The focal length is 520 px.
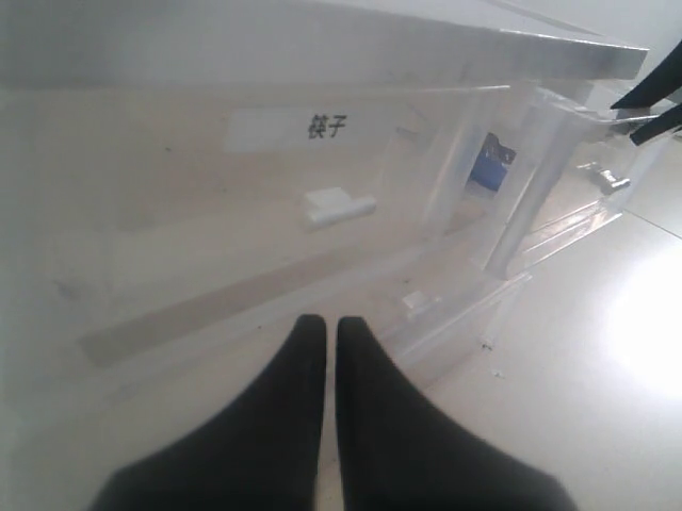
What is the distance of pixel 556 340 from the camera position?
1.324 feet

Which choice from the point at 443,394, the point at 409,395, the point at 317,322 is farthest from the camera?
the point at 443,394

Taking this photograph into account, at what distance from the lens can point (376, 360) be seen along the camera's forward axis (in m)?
0.094

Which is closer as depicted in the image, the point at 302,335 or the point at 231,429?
the point at 231,429

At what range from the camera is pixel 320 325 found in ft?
0.368

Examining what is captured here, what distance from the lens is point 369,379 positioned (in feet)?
0.282

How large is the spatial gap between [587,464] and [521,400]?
4.9cm

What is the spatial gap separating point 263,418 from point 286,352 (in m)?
0.022

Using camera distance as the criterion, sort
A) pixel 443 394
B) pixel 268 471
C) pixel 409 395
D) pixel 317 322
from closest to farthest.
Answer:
1. pixel 268 471
2. pixel 409 395
3. pixel 317 322
4. pixel 443 394

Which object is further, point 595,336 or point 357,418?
point 595,336

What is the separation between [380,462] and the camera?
6.2 centimetres

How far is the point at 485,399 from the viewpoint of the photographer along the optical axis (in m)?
0.328

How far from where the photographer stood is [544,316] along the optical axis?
0.428m

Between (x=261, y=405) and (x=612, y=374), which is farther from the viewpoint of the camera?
(x=612, y=374)

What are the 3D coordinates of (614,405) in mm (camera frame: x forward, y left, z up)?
(355, -184, -116)

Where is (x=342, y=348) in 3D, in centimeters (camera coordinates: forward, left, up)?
(9.9, -0.1, -2.2)

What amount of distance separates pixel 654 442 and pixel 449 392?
0.136 metres

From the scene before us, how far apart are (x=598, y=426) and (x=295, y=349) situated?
12.13 inches

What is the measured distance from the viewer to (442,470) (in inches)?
2.28

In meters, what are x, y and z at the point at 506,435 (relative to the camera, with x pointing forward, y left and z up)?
(0.306, -0.097, -0.118)

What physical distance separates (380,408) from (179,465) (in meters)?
0.029

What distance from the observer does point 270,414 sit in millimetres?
74
